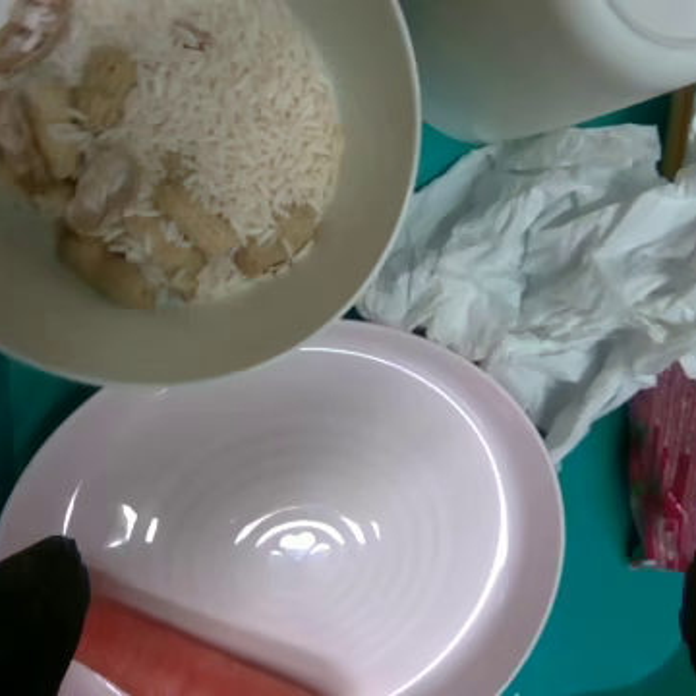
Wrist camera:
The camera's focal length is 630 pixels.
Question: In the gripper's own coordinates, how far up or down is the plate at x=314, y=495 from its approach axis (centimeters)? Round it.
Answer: 7 centimeters down.

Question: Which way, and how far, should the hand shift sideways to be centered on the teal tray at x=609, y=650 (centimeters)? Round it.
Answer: 10 centimeters to the right.

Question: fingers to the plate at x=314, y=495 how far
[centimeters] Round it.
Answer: 12 centimeters.

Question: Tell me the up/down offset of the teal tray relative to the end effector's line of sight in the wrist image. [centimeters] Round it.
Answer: 17 centimeters down.

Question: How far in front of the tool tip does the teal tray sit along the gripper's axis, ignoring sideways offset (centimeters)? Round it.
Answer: 12 centimeters.

